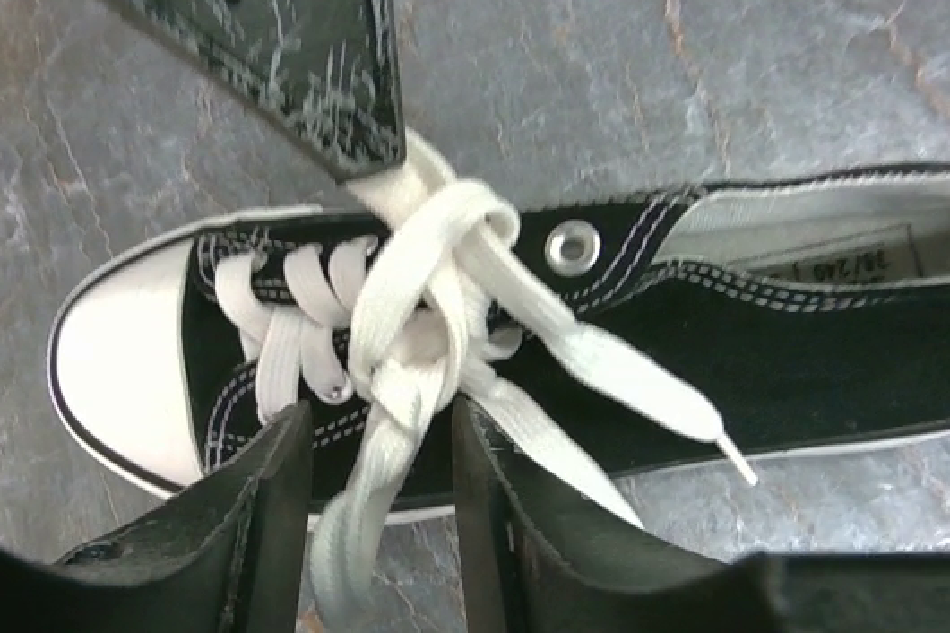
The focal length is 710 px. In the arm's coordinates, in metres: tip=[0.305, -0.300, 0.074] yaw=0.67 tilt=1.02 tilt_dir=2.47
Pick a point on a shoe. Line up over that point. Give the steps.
Shoe: at (760, 291)
Going straight down, the gripper lands at: (383, 419)
Gap right in the picture ~ 0.076 m
Gap up in the picture ~ 0.025 m
Picture right, in the arm's axes = (cos(yaw), sin(yaw)) = (cos(0.67), sin(0.67)) = (0.784, 0.621)
Picture up, in the arm's axes = (-sin(yaw), cos(yaw)) = (-0.621, 0.784)
Move = gap right * picture right + gap up * picture up = 0.076 * (0.784, 0.621) + 0.025 * (-0.621, 0.784) = (0.044, 0.067) m
Target = tip + move = (0.305, -0.300) + (0.044, 0.067) = (0.349, -0.233) m
Distance to move = sqrt(0.044**2 + 0.067**2) = 0.080 m
Lined up to begin with (within 0.02 m)? 0.080 >= 0.02, so no
